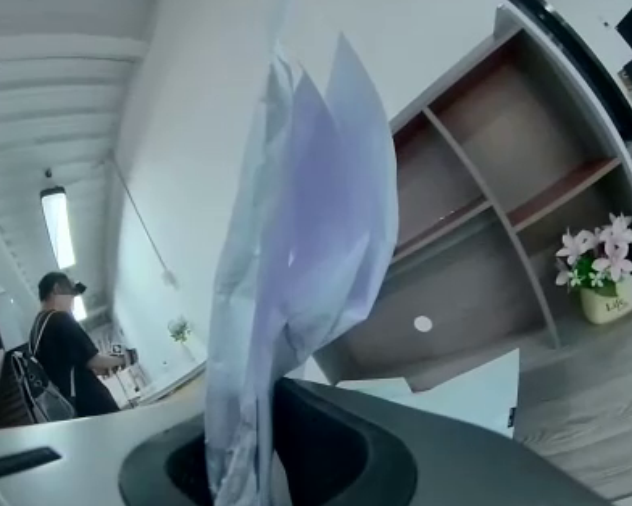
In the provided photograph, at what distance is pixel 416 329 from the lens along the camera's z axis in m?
0.675

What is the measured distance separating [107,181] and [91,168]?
24.2 centimetres

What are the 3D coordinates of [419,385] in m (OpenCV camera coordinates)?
(0.285, 0.348, 0.587)

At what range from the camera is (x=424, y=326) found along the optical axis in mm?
662

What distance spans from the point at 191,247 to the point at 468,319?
4.149 feet

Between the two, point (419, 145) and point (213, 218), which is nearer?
point (419, 145)

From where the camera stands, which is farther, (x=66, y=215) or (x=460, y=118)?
(x=66, y=215)

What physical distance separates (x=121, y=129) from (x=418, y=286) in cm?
209.4

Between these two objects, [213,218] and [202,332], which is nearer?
[213,218]

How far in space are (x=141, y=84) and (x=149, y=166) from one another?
0.530 m

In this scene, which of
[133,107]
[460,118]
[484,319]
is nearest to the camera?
[460,118]

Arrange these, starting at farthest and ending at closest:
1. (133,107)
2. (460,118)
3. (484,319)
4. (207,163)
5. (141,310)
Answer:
(141,310), (133,107), (207,163), (484,319), (460,118)

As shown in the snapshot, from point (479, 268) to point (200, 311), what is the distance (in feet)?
4.635

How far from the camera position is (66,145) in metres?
1.170

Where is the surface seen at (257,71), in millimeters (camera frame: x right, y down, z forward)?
(-181, -620, 709)

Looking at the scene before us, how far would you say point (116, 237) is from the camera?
6.524ft

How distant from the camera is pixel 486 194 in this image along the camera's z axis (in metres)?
0.421

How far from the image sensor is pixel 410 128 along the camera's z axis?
49.3 cm

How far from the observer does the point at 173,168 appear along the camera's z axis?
1.113 meters

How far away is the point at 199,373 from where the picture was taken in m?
0.949

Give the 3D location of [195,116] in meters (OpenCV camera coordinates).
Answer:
(-0.513, -0.613, 0.922)

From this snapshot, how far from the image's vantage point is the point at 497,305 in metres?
0.544

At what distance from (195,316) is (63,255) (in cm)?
167.3
